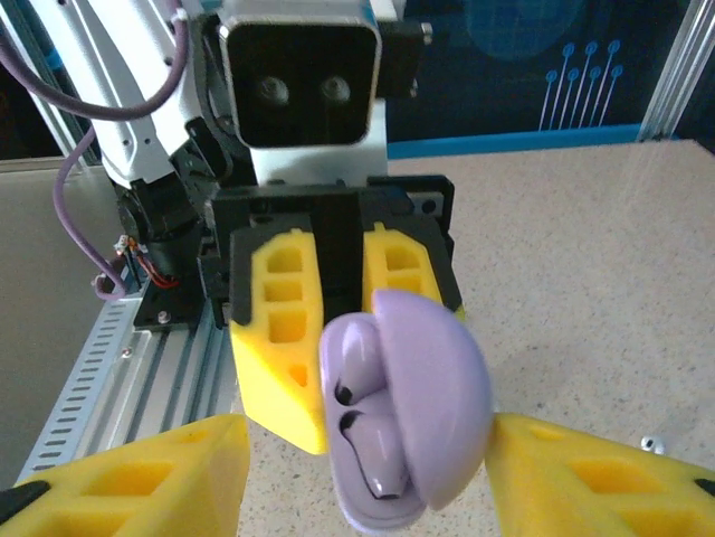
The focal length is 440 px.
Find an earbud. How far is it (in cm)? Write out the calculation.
Pixel: (373, 435)
Endpoints: (363, 414), (401, 495)
Size in the image = √((401 - 363)² + (495 - 414)²) = 89 px
Actual size ≈ 1.7 cm
Depth = focal length · actual size / size in the image = 440 · 1.7 / 89 = 8.4 cm
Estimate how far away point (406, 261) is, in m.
0.14
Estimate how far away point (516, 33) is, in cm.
68.4
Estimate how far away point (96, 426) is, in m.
0.39
